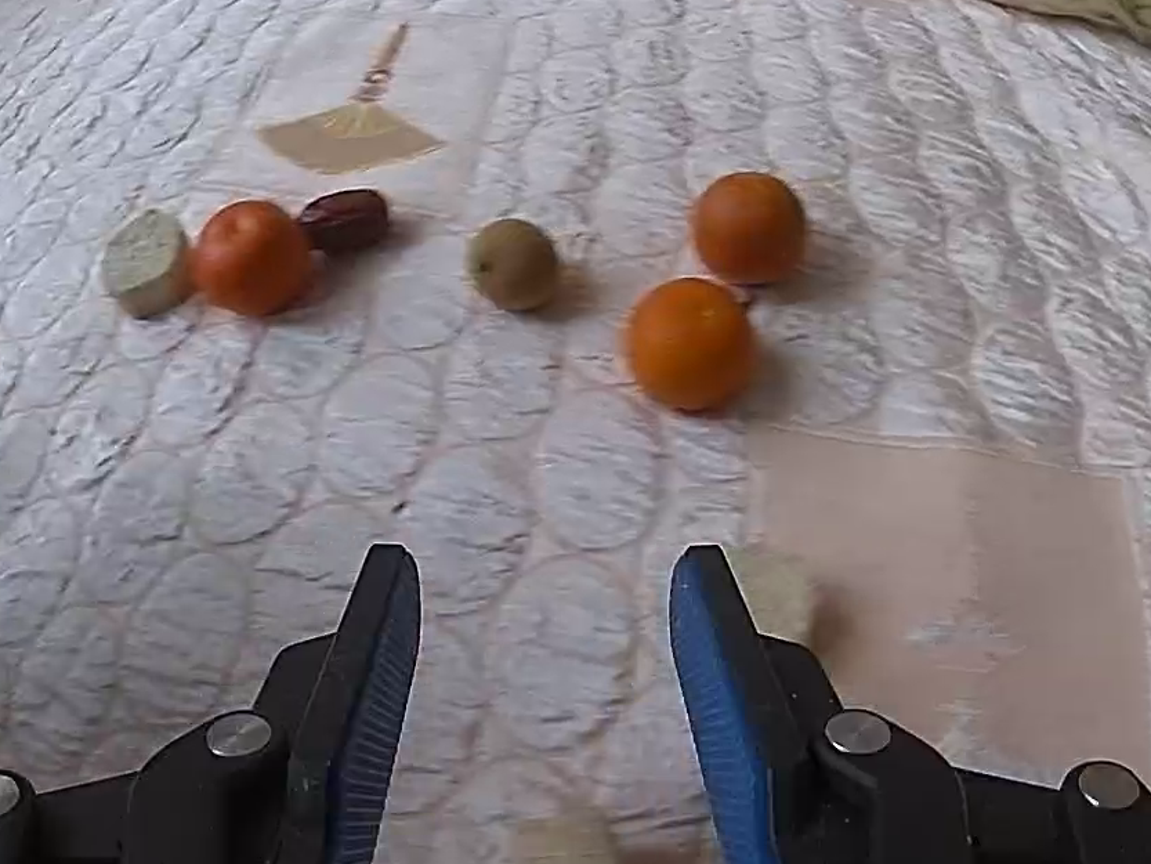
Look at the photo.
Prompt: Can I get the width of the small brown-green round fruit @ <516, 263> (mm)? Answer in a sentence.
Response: The width of the small brown-green round fruit @ <516, 263> is 26 millimeters.

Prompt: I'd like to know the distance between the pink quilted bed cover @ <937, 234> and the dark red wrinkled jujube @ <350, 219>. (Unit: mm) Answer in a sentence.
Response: The distance of the pink quilted bed cover @ <937, 234> from the dark red wrinkled jujube @ <350, 219> is about 182 millimeters.

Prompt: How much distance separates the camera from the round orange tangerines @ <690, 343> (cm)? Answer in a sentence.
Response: In camera coordinates, the round orange tangerines @ <690, 343> has a depth of 19.7 centimeters.

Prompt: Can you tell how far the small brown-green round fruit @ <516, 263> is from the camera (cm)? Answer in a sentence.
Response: From where the picture was taken, the small brown-green round fruit @ <516, 263> is about 22.4 centimeters away.

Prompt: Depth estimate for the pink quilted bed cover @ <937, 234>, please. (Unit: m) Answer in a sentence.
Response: Relative to the camera, the pink quilted bed cover @ <937, 234> sits at a depth of 0.243 meters.

